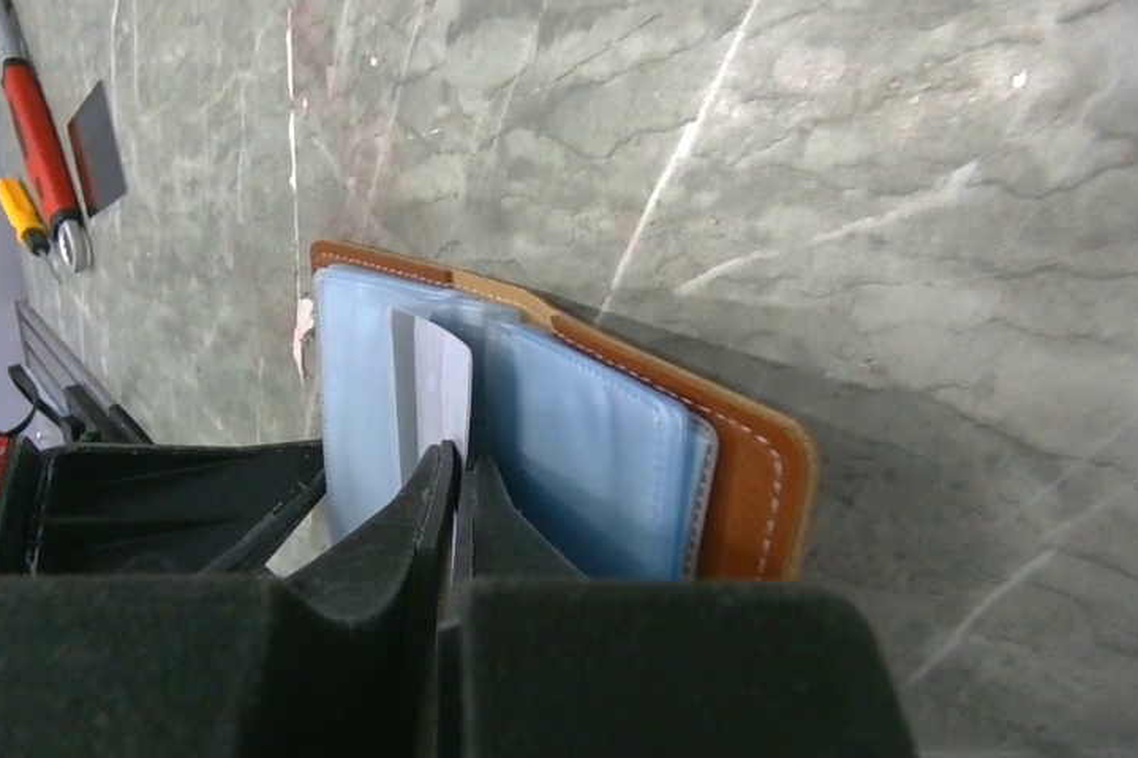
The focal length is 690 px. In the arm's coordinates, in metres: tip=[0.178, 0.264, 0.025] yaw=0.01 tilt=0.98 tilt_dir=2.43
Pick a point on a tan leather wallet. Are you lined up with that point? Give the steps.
Tan leather wallet: pixel (767, 474)
Spot straight below the gripper: (518, 442)
Error right in the picture ≈ 0.063 m
Error up in the picture ≈ 0.016 m (measured parallel to the ground, though from here the point appears below the landing spot)
Picture right, in the arm's axes = (cos(yaw), sin(yaw)) = (cos(0.01), sin(0.01)) = (1.000, 0.010)
Picture up, in the arm's axes = (-sin(yaw), cos(yaw)) = (-0.010, 1.000)
Move = error right × picture right + error up × picture up = 0.063 × (1.000, 0.010) + 0.016 × (-0.010, 1.000) = (0.063, 0.017) m
Goal = tip + move = (0.178, 0.264) + (0.063, 0.017) = (0.241, 0.281) m
Length of the move = √(0.063² + 0.017²) = 0.065 m
Lined up (within 0.02 m)? 0.065 ≥ 0.02, so no
